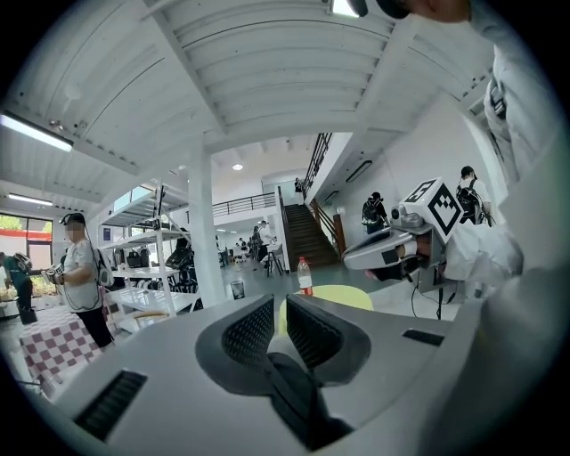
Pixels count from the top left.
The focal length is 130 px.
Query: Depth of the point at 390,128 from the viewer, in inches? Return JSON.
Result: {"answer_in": 63.7}
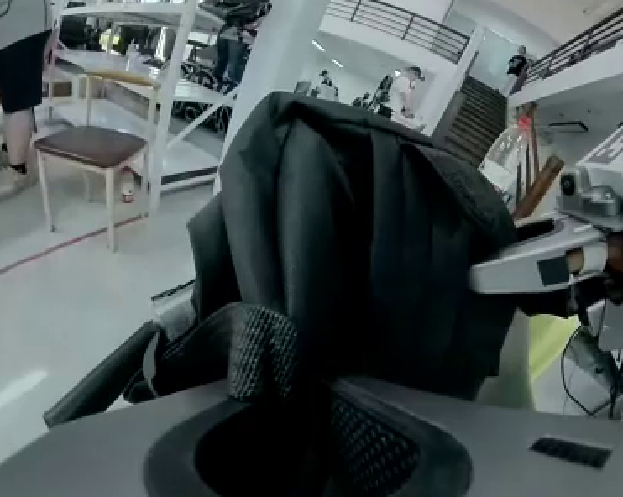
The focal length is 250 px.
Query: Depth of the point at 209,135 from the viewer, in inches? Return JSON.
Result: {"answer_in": 67.1}
